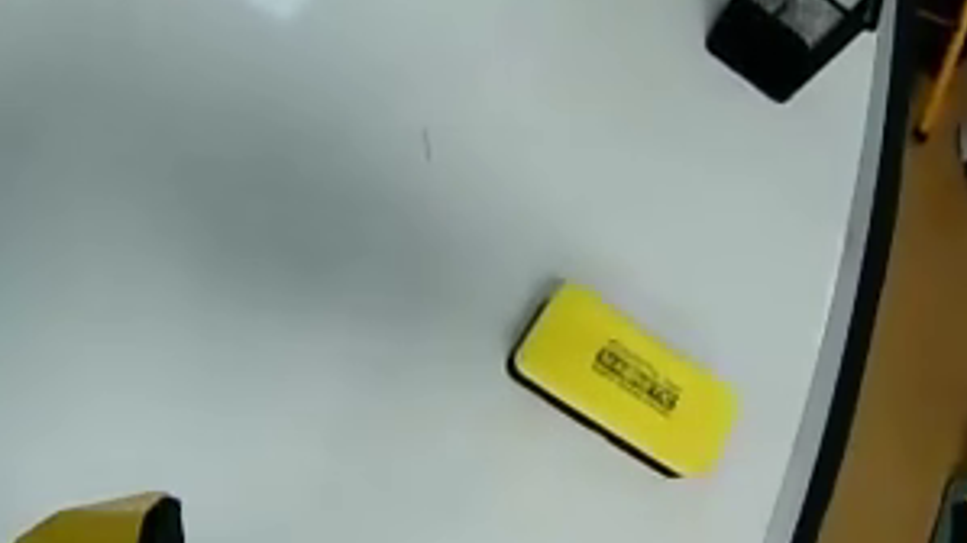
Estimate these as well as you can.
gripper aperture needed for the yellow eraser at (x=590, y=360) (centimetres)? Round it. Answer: 5
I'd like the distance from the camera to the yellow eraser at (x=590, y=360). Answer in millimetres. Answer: 315
